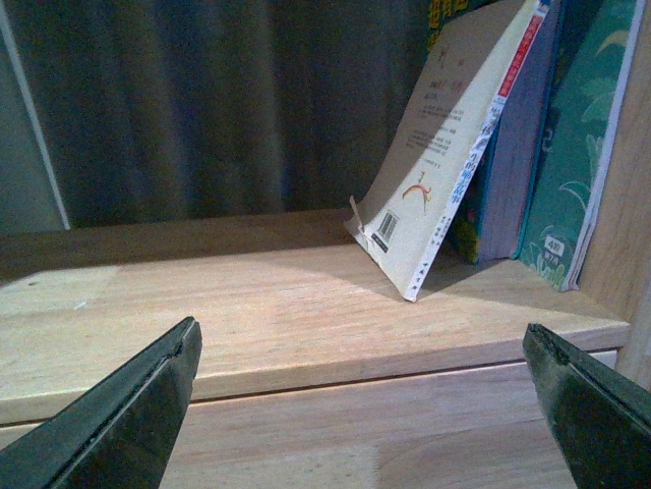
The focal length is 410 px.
Would you say the teal book seen at [576, 153] lies more than 57 cm from where the camera is?
Options: No | Yes
Answer: No
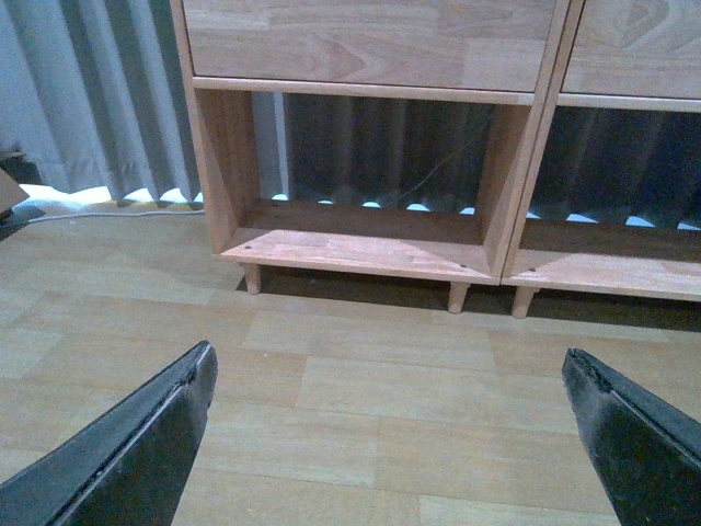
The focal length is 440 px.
Would you say the spot at [276, 317] lies more than 130 cm from where the camera is?
Options: Yes | No
Answer: No
